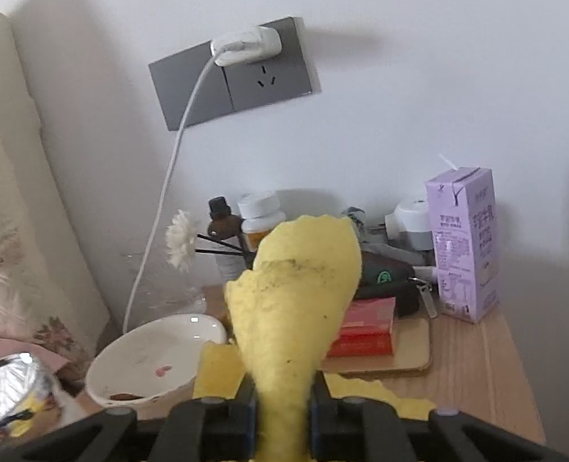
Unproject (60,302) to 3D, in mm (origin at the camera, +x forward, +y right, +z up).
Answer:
(485, -288, -85)

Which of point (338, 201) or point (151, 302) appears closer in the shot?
point (338, 201)

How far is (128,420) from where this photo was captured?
0.078 m

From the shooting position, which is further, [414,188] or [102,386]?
[414,188]

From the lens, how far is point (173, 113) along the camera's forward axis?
455 mm

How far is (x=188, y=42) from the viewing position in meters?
0.425

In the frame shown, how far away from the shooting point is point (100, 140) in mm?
489

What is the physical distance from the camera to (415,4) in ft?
1.188

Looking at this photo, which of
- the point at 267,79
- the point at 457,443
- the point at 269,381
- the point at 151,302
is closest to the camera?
the point at 457,443

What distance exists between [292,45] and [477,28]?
0.613 feet

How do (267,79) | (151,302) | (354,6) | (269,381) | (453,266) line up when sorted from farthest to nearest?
(151,302) → (267,79) → (354,6) → (453,266) → (269,381)

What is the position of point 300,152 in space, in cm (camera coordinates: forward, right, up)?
(44.3, 1.7, 8.4)

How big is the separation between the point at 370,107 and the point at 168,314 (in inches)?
12.42

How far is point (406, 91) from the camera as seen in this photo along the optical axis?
1.298ft

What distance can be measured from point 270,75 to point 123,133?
0.194m

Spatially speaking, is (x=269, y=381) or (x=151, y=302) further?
(x=151, y=302)

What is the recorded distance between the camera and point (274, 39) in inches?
15.09

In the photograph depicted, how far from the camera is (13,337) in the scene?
46.2 cm

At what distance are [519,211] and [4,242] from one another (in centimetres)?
59.0

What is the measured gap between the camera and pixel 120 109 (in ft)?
1.539

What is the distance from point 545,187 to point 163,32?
446 millimetres

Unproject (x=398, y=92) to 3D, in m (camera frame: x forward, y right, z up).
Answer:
(0.398, 0.113, 0.140)

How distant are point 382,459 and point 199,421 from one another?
3.7cm
